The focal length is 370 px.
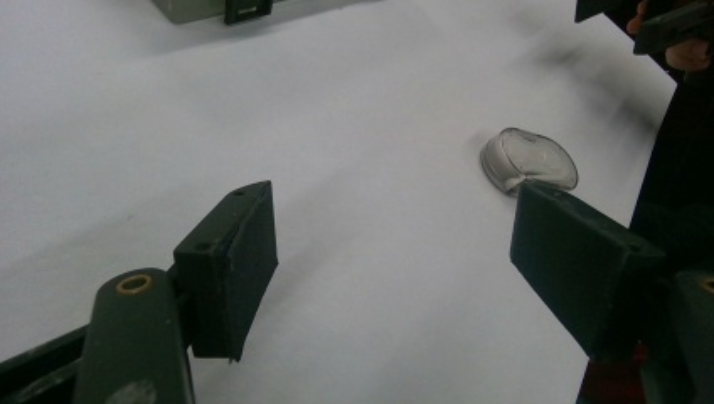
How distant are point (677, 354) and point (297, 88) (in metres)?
0.179

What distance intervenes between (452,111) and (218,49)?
144 millimetres

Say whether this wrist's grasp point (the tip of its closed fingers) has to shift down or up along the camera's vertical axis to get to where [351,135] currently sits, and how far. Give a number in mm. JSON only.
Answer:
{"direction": "up", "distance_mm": 37}

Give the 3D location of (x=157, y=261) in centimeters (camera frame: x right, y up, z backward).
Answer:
(-7.0, -2.1, -12.7)

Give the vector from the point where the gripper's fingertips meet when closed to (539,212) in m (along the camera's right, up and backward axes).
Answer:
(0.036, -0.001, 0.020)

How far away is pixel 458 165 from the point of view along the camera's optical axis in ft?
0.711

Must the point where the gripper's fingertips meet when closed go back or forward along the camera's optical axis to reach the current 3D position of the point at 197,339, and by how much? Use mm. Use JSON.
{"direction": "back", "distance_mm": 43}

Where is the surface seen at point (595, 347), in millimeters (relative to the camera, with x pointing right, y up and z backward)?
(49, -30, -75)

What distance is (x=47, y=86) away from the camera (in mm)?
139

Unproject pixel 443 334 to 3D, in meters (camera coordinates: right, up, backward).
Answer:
(0.038, -0.058, -0.160)

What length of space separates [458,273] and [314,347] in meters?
0.082

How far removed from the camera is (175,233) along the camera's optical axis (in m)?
0.134

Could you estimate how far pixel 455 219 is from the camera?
0.195 meters

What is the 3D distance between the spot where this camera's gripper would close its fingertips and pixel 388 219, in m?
0.066

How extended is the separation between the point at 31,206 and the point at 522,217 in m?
0.153

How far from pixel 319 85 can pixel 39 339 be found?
15.8 centimetres

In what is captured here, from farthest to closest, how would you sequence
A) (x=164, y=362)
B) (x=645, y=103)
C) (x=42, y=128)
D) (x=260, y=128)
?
(x=645, y=103)
(x=260, y=128)
(x=42, y=128)
(x=164, y=362)

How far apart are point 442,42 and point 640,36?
13.5cm

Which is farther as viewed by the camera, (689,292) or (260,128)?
(260,128)

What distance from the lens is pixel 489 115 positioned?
0.838 ft

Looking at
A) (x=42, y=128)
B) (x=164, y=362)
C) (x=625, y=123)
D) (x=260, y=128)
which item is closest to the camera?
(x=164, y=362)

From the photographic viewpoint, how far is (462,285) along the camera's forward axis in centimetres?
17.7

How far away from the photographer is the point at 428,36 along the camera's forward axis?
27.1 cm

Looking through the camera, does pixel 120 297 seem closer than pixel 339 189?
Yes

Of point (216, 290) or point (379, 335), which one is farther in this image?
point (379, 335)

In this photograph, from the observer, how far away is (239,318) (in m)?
0.073

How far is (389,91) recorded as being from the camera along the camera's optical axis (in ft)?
0.729
